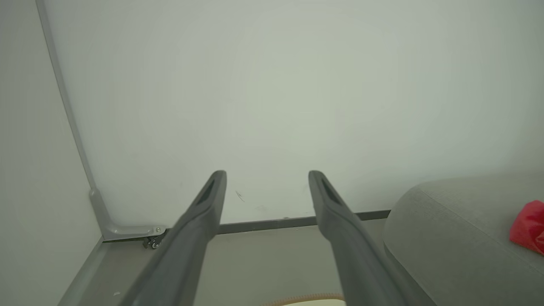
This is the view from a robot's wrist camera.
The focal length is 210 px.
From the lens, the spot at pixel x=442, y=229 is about 51.0cm away.
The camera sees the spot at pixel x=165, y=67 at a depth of 61.0cm.
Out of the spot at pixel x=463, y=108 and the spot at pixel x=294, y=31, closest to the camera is the spot at pixel x=294, y=31.
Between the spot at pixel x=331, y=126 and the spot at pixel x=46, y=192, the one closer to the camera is the spot at pixel x=46, y=192.
